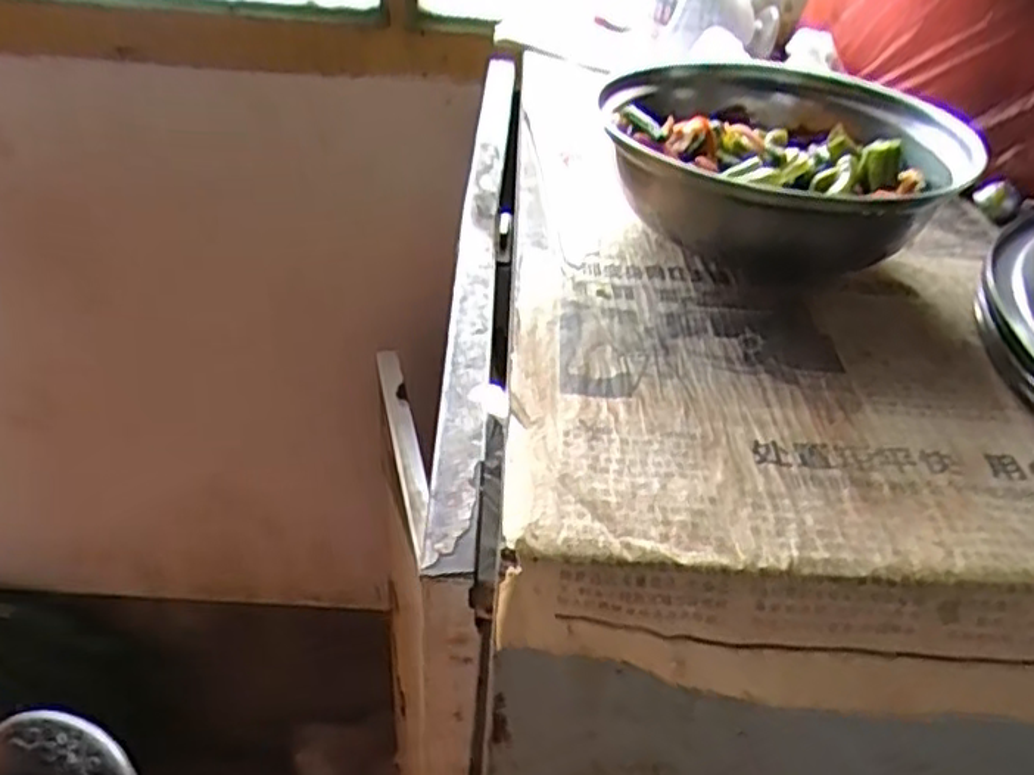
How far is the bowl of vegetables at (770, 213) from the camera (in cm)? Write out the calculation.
Edge pixels: (598, 103), (986, 170)
Physical size ≈ 16.0 cm
Size in the image = sqrt((986 - 598)^2 + (170 - 103)^2) = 394 px
Focal length ≈ 850 px
Depth = focal length * physical size / size in the image = 850 * 16.0 / 394 = 34.5 cm
